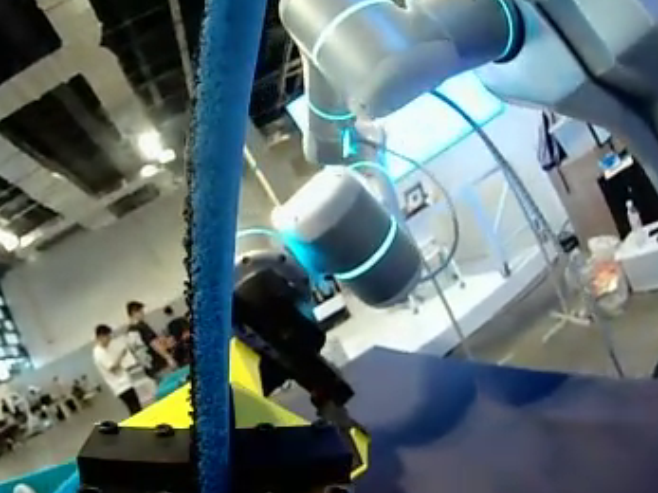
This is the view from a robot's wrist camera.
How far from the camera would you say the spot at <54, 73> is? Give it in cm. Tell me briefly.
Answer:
Its depth is about 413 cm.
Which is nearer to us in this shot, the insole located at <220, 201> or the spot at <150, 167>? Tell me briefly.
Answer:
The insole located at <220, 201> sits closer.
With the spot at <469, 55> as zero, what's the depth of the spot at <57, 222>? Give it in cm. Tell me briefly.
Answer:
I'd say 611 cm.
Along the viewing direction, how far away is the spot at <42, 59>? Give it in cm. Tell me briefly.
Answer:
Its depth is about 384 cm.
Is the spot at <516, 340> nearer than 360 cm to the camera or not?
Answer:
yes
